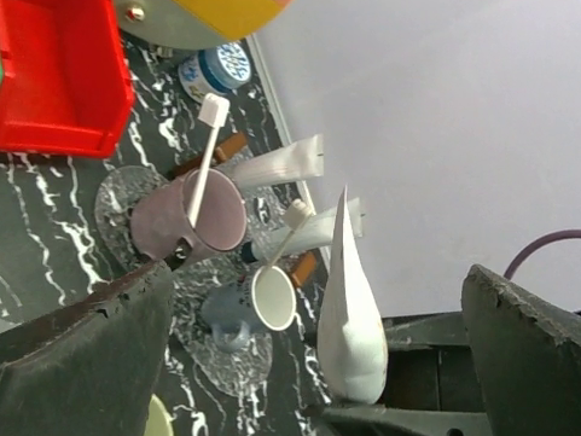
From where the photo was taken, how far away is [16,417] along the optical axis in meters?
0.074

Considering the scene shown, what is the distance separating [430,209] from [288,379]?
13.09 inches

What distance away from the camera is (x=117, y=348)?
10.9 centimetres

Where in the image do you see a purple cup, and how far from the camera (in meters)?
(185, 222), 0.487 meters

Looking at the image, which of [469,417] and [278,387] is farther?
[278,387]

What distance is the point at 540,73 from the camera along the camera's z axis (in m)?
0.685

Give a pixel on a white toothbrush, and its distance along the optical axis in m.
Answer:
[207,156], 0.511 m

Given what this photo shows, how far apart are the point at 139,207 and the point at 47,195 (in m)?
0.085

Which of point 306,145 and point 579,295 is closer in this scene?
point 306,145

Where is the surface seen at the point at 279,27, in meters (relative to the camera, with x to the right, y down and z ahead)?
(-0.017, -0.327, 0.889)

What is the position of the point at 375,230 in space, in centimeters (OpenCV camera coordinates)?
(13.9, 1.9, 84.5)

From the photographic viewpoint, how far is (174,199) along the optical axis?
49.6 cm

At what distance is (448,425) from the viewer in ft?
0.862

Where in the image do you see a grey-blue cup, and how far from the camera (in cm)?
(250, 306), 52.4 cm

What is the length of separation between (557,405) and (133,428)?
88mm

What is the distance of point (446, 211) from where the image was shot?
78.0cm

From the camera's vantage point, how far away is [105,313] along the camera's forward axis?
0.339ft

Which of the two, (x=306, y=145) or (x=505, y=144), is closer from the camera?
(x=306, y=145)

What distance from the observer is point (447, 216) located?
78.0 centimetres

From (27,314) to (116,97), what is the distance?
0.676 ft
